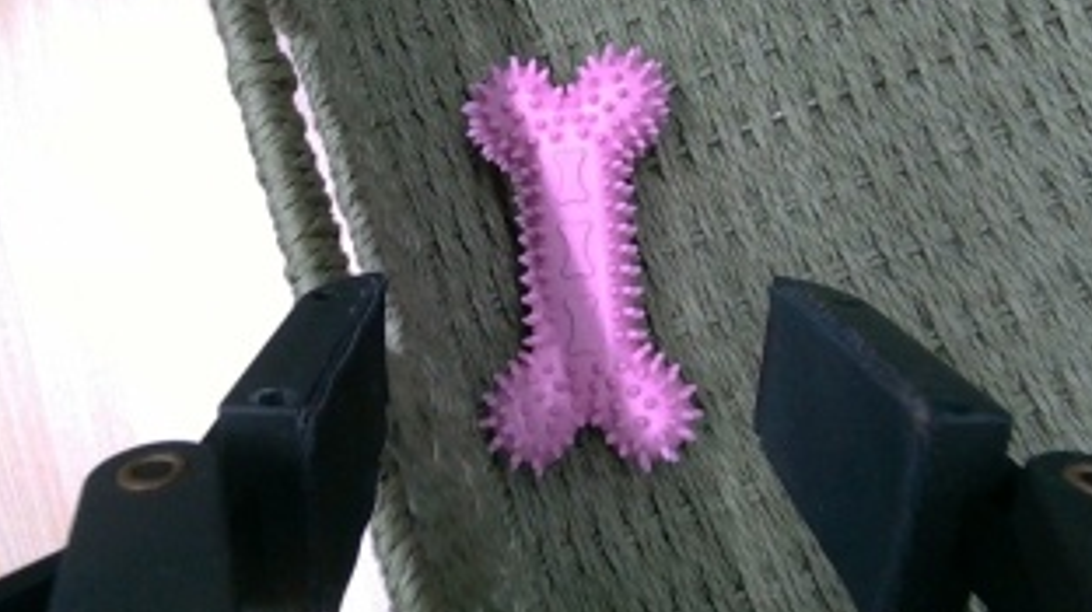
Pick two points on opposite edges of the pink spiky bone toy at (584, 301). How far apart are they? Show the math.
Real size ≈ 9.5 cm
Endpoints: (570, 80), (593, 426)
Size in the image = √((593 - 570)² + (426 - 80)²) = 347 px
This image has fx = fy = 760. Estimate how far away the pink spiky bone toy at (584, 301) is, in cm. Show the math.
Distance from the camera = focal length × real size / size in the image = 760 × 9.5 / 347 = 20.8 cm
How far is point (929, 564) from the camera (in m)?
0.072
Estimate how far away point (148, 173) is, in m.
0.266
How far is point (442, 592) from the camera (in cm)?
10.1
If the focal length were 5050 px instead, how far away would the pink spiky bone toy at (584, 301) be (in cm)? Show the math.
Distance from the camera = focal length × real size / size in the image = 5050 × 9.5 / 347 = 138.3 cm
